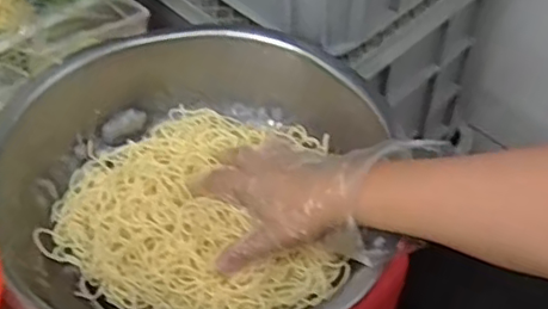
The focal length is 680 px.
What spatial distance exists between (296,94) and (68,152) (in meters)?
0.24

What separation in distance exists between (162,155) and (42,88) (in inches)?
5.28

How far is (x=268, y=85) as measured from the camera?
0.72m

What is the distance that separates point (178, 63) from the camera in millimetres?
716

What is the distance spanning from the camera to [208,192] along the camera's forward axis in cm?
61.9

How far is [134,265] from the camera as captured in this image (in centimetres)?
60.7

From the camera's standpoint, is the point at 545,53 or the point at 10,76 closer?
the point at 10,76

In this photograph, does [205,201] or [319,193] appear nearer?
[319,193]

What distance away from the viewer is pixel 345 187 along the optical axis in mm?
503

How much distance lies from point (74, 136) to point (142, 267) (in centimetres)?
16.8

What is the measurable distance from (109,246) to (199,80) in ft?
0.69

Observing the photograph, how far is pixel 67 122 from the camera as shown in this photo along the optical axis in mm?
679

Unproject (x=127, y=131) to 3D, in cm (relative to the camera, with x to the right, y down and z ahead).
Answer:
(-15.7, -2.4, 71.9)

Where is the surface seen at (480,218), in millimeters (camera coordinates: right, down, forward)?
(133, 42, 446)

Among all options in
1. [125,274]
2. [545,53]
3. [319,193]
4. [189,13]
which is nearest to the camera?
[319,193]

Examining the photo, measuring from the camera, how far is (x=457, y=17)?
0.84 meters

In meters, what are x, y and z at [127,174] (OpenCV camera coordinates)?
(-0.146, 0.020, 0.671)

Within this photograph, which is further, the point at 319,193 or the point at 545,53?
the point at 545,53

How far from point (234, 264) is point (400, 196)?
0.17m

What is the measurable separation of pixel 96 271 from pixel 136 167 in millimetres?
118

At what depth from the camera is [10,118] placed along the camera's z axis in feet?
2.02

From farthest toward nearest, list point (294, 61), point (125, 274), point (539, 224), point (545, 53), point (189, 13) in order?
point (545, 53) > point (189, 13) > point (294, 61) > point (125, 274) > point (539, 224)

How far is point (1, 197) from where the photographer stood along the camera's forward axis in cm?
57.9
